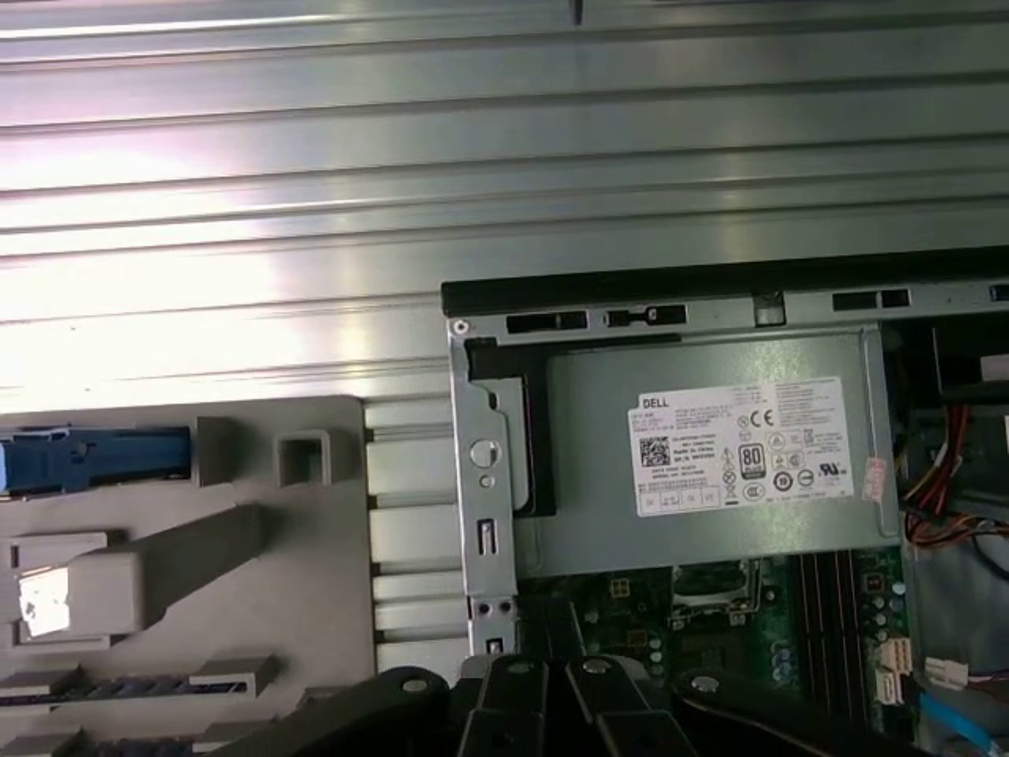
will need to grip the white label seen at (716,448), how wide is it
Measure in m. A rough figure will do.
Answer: 0.04 m
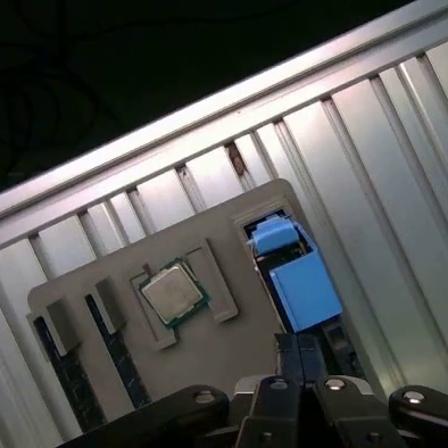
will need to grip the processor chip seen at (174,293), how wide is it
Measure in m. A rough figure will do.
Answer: 0.04 m
